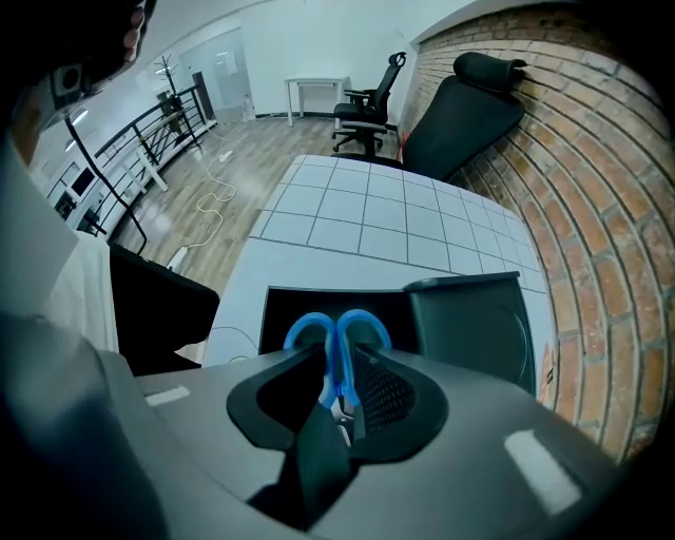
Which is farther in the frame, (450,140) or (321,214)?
(450,140)

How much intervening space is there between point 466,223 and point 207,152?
3.103 m

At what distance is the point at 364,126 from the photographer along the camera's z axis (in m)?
0.679

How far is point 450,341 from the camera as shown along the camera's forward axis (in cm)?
9.7

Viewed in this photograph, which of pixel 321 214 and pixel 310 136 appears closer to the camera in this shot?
pixel 321 214

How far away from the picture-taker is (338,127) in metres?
1.894

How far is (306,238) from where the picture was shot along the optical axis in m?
0.209

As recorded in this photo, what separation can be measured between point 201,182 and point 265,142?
97.3 centimetres

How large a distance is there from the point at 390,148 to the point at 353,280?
92.91 inches

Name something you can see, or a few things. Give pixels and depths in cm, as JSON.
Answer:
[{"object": "open dark container", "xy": [276, 308], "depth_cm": 13.0}]

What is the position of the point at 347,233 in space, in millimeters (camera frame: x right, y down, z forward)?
(13, -44, 215)

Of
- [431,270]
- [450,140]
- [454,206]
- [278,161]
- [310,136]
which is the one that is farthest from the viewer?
[310,136]

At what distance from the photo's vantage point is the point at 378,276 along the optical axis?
191 mm

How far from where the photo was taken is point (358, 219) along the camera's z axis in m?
0.225

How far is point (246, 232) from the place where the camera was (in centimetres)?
109.3

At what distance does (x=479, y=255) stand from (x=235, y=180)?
192.6 cm

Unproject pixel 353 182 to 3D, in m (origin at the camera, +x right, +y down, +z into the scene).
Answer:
(0.028, -0.146, 0.260)

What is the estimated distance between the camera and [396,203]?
0.245 meters
